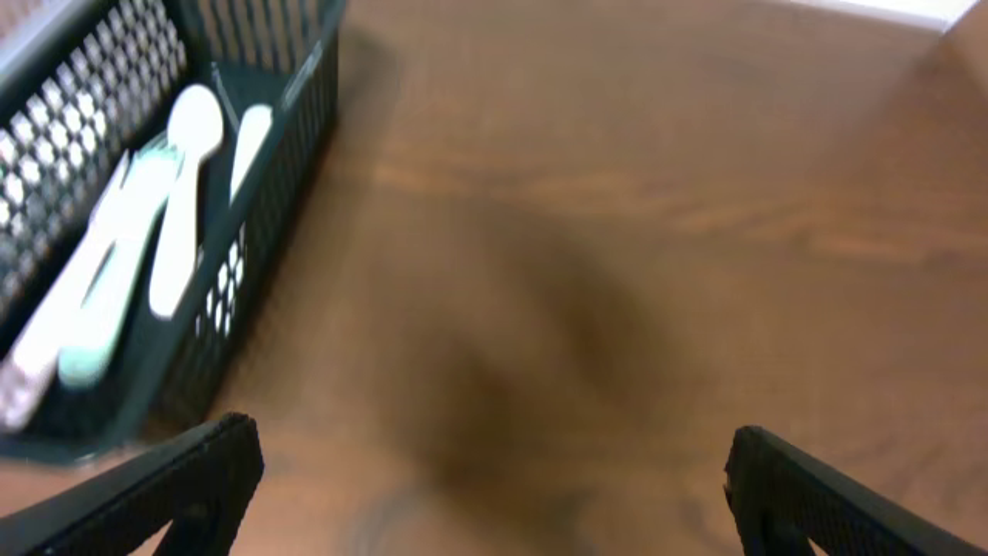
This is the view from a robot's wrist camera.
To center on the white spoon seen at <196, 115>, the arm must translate left.
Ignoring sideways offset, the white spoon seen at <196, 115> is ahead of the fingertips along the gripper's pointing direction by 271 mm.
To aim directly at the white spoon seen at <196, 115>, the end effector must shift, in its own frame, up.
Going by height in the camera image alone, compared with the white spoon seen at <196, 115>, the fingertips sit lower.
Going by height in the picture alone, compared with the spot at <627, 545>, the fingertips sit higher.
